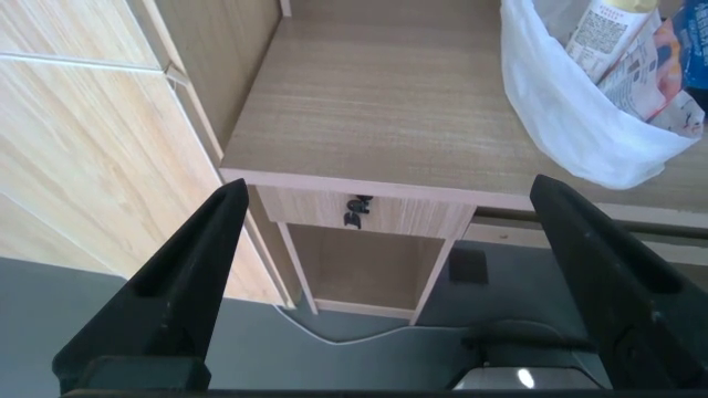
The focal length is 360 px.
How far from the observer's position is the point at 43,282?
113.8 cm

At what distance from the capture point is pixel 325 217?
0.53 m

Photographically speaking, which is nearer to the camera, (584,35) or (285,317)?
(584,35)

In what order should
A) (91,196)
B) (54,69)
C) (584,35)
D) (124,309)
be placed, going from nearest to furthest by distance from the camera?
(124,309), (54,69), (584,35), (91,196)

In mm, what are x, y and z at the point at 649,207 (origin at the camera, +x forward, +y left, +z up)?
(404, -330, 1)

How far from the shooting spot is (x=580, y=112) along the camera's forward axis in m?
0.37

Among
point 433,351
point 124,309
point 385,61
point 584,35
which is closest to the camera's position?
point 124,309

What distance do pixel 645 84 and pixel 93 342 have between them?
49.5cm

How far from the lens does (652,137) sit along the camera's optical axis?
338mm

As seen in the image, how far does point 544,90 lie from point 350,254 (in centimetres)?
69.9

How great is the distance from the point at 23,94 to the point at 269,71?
0.29 m

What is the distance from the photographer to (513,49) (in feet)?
1.49

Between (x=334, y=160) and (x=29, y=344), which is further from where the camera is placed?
(x=29, y=344)

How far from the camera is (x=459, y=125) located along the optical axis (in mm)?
472

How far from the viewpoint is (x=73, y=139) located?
1.597ft

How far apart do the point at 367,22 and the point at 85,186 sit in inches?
20.82

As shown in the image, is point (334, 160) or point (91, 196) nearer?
point (334, 160)

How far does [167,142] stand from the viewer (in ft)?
1.50

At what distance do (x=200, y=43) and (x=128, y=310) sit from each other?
1.320 ft

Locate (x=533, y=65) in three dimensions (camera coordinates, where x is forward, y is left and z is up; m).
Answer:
(0.411, -0.205, 0.160)

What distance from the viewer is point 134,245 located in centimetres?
78.2

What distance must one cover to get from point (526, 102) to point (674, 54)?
13.8 centimetres

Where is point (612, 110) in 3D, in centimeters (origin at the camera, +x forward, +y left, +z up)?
(33.9, -24.2, 9.1)
